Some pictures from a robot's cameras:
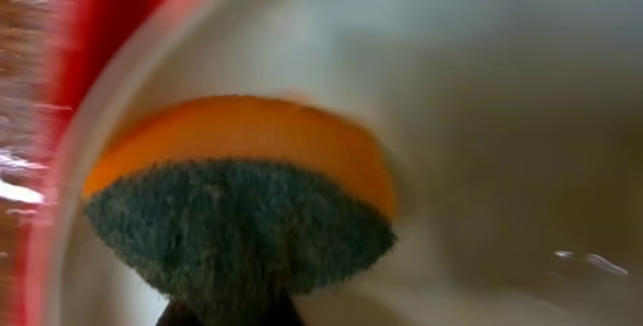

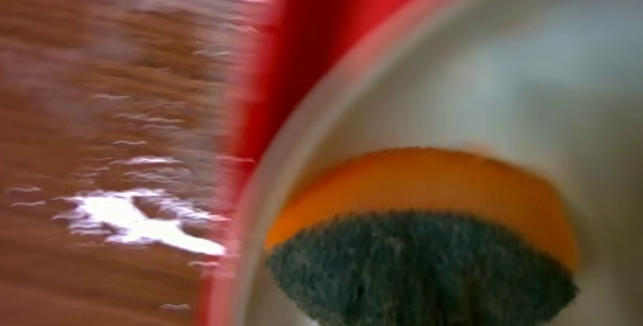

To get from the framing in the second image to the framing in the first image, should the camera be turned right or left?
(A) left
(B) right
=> B
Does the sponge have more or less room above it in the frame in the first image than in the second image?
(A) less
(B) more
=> A
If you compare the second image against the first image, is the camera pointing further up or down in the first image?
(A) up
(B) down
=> B
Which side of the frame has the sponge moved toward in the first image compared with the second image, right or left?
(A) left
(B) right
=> A
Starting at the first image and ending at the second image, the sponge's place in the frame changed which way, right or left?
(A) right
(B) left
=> A
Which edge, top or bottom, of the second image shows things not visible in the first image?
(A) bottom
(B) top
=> B
